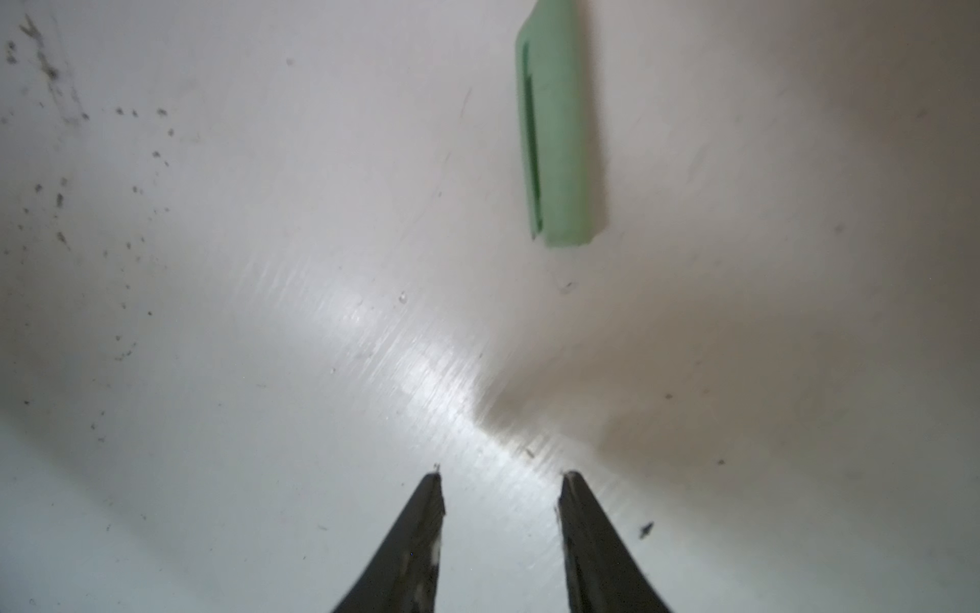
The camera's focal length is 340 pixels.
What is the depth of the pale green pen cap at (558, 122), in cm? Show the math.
True span ≈ 2.0 cm
Edge pixels: (519, 126), (591, 120)
Span in pixels = √((591 − 519)² + (126 − 120)²) = 72 px
Depth = focal length × true span / span in pixels = 340 × 2.0 / 72 = 9.4 cm
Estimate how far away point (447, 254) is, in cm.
10.7
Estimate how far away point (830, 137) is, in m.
0.086
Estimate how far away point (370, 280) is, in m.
0.113
